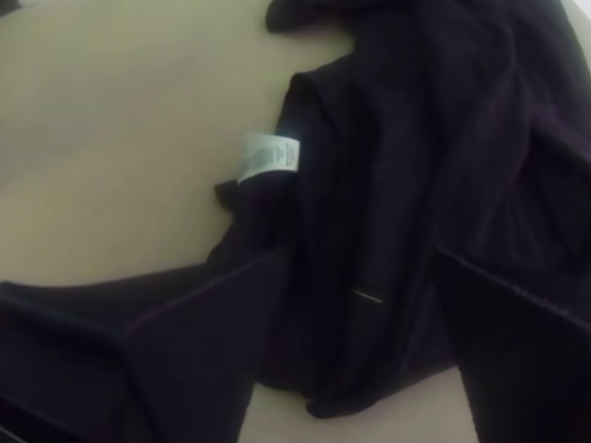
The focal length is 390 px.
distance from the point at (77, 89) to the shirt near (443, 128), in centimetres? 28.9 cm or so.
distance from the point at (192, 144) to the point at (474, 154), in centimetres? 17.6 cm or so.
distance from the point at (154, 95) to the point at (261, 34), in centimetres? 10.0 cm or so.
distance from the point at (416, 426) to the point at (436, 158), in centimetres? 14.3 cm or so.
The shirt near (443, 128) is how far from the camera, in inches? Approximately 7.8 in.
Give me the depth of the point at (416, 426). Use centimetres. 17.8 cm or so.
